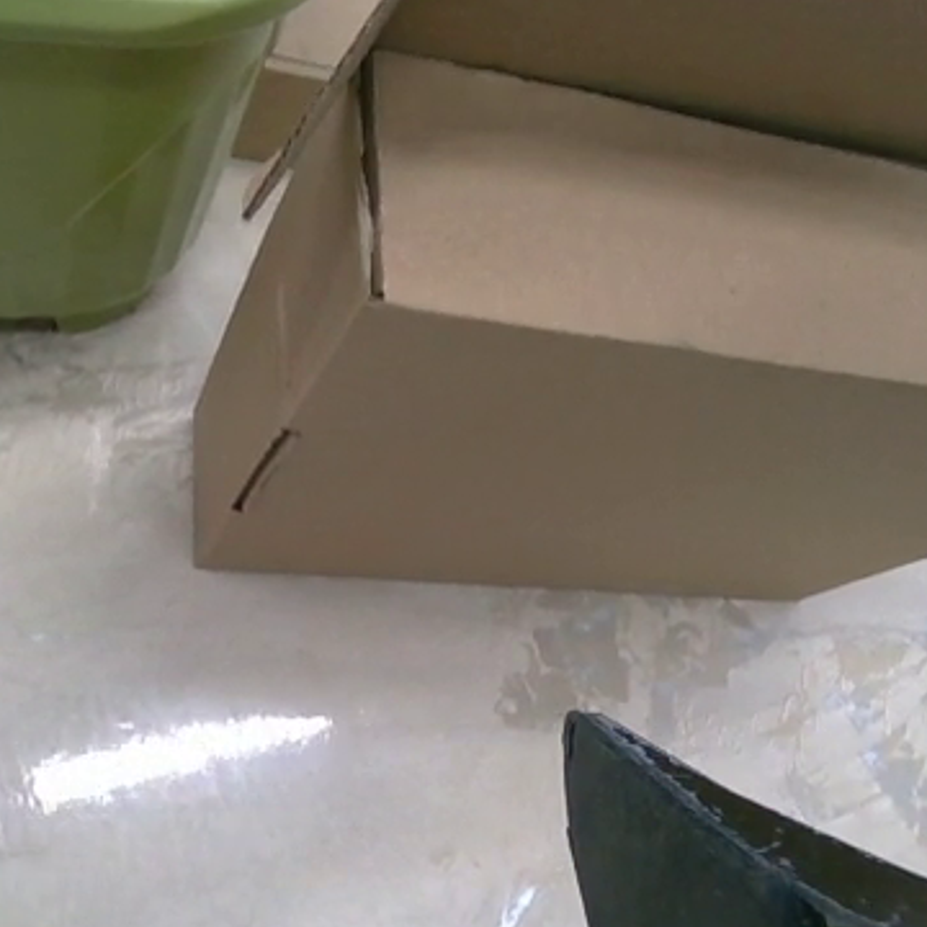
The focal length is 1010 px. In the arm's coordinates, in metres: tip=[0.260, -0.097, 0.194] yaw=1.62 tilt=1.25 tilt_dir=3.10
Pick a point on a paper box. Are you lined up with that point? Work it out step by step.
Paper box: pixel (567, 338)
Spot straight below the gripper: (132, 865)
Gap right in the image ≈ 0.062 m
Gap up in the image ≈ 0.085 m
Image right, in the arm's axes = (cos(yaw), sin(yaw)) = (cos(1.62), sin(1.62)) = (-0.049, 0.999)
Image up, in the arm's axes = (-sin(yaw), cos(yaw)) = (-0.999, -0.049)
Move = gap right × image right + gap up × image up = 0.062 × (-0.049, 0.999) + 0.085 × (-0.999, -0.049) = (-0.088, 0.058) m
Goal = tip + move = (0.260, -0.097) + (-0.088, 0.058) = (0.172, -0.039) m
Distance to move = √((-0.088)² + 0.058²) = 0.105 m
Lined up (within 0.02 m)? 0.105 ≥ 0.02, so no
